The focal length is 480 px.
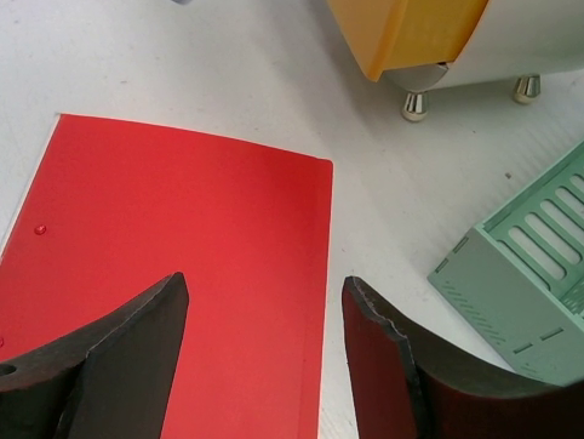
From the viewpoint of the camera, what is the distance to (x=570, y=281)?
0.39 metres

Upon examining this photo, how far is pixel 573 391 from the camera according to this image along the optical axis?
39 mm

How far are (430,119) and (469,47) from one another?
123 millimetres

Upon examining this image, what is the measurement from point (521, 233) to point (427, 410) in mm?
390

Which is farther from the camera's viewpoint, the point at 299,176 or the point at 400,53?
the point at 299,176

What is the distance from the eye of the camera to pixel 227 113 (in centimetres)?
45.1

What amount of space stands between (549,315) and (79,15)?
1.692 ft

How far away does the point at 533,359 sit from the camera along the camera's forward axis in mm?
328

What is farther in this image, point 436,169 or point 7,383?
point 436,169

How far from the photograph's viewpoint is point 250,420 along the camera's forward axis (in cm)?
31.3

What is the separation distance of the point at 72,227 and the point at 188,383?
0.498ft

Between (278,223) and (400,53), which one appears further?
(278,223)

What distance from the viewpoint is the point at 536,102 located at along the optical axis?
1.632ft

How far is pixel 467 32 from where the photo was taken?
34.3 cm

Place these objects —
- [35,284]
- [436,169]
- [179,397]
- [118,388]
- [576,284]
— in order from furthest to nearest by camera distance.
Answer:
[436,169], [576,284], [35,284], [179,397], [118,388]

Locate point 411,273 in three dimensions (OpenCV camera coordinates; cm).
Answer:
(9.7, 4.4, 38.6)

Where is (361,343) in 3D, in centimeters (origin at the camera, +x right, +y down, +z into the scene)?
(1.7, 3.1, 11.6)

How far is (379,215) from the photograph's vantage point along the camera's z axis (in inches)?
16.19

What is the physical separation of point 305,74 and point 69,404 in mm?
455

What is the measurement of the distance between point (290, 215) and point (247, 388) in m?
0.14

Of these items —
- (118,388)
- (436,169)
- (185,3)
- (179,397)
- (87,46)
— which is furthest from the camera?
(185,3)

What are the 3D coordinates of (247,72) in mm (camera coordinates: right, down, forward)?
(-45, -148, 480)

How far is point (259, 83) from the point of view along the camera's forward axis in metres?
0.47
